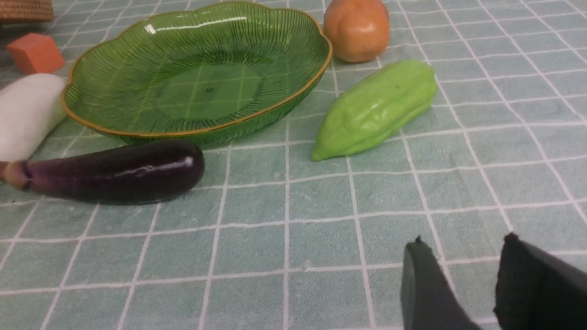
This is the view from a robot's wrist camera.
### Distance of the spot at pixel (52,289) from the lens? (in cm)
The depth is 26.4 centimeters.

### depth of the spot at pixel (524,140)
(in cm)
Roughly 32.4 centimeters.

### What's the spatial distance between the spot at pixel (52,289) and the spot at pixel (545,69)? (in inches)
I'd say 17.4 inches.

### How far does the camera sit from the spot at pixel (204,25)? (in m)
Estimated at 0.475 meters.

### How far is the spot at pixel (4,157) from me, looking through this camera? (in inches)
I'd estimate 13.0 inches.

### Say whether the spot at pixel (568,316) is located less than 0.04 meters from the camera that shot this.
nope

